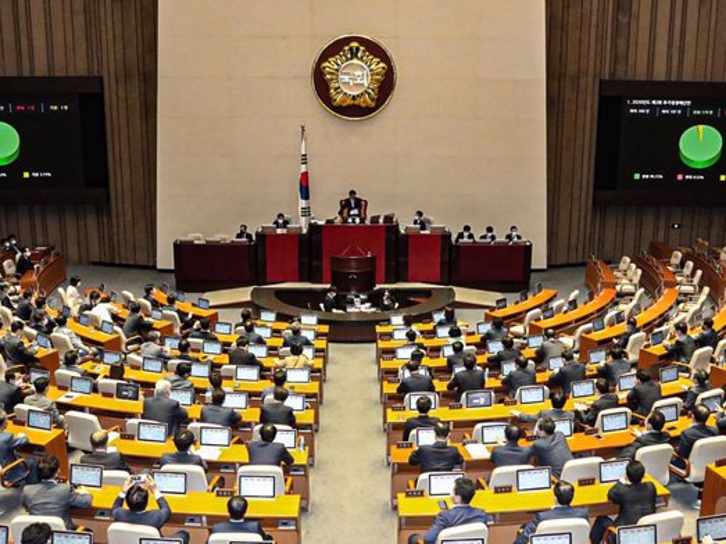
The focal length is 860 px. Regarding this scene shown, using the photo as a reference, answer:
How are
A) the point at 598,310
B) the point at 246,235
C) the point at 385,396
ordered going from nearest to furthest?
1. the point at 385,396
2. the point at 598,310
3. the point at 246,235

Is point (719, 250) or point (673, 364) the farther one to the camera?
point (719, 250)

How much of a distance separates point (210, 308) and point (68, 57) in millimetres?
8070

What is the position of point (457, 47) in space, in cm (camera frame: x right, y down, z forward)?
(232, -551, 2123)

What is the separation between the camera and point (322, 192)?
21.8 meters

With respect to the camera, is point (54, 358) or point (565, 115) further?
point (565, 115)

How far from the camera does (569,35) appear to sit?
22.1m

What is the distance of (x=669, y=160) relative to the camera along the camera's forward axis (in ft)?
72.9

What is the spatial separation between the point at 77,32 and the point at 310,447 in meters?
15.4

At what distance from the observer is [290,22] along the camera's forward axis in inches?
824

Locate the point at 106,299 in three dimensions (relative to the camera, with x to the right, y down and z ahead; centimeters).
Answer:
(-492, 52, 1646)

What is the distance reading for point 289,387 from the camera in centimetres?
1172

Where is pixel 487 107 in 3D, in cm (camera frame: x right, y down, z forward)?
(312, -411, 2159)

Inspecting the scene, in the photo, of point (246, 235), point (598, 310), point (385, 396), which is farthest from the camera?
point (246, 235)

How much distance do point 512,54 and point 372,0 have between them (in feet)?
12.1

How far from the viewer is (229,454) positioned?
30.0ft

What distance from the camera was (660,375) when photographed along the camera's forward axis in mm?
11800

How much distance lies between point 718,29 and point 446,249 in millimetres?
9353

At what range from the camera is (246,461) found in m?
9.00

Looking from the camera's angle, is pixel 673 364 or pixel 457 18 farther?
pixel 457 18

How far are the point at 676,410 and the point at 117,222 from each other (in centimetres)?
1655

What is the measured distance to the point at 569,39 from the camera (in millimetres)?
22124

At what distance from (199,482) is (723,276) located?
1339 centimetres
